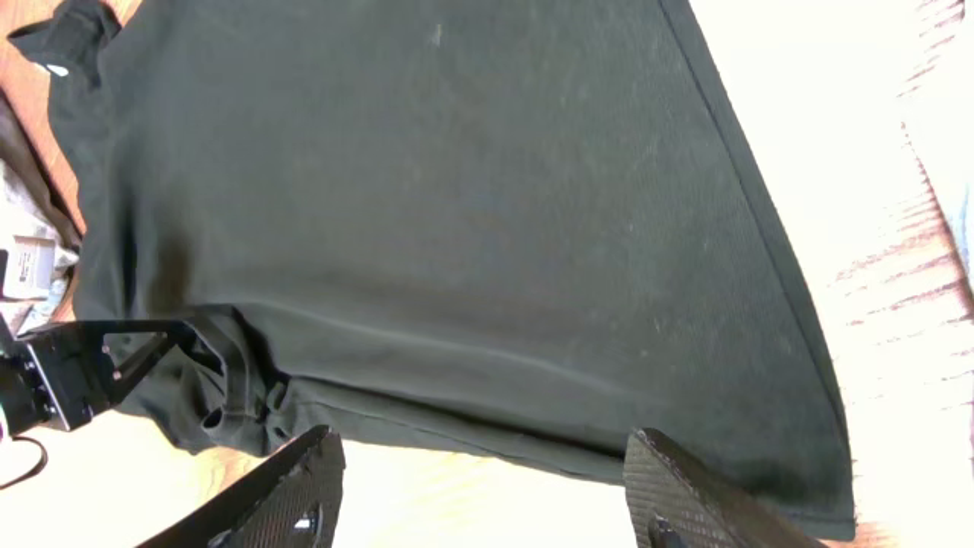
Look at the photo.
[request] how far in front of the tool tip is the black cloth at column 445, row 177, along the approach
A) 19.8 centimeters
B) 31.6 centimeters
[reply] A
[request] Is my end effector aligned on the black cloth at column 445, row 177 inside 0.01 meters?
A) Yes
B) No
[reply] B
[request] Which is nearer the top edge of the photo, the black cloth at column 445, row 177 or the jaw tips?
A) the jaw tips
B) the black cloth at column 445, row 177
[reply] B
